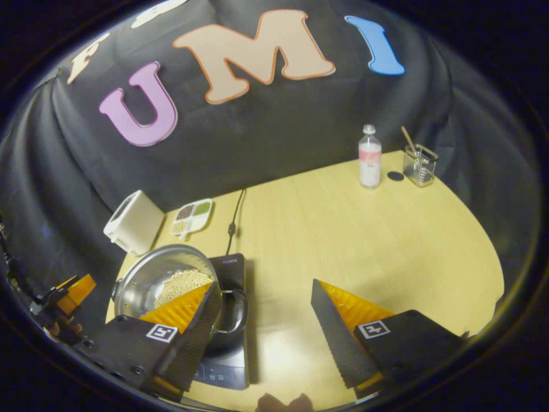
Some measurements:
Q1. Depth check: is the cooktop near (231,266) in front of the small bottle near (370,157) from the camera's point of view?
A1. Yes.

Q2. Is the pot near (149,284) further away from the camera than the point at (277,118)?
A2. No.

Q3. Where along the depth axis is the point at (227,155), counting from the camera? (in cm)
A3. ~53.0cm.

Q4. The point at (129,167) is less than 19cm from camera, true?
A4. No.

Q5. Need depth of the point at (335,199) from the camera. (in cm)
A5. ~48.1cm.

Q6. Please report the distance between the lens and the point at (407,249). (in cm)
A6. ~30.1cm.

